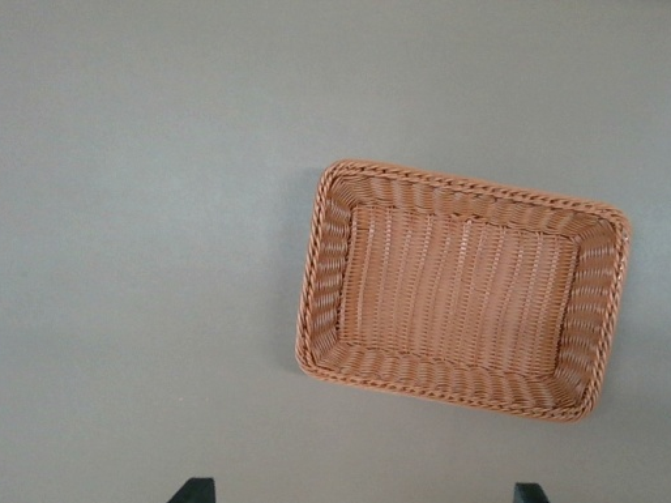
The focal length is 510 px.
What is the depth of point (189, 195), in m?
0.611
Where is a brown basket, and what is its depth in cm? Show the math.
Location: (454, 290)
Endpoints: (307, 262), (615, 318)
Size in the image = sqrt((615 - 307)**2 + (318 - 262)**2) = 313 px
Real size ~ 34.3 cm
Depth = focal length * real size / size in the image = 510 * 34.3 / 313 = 55.9 cm
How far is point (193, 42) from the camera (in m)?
0.591
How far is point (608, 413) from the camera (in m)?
0.629
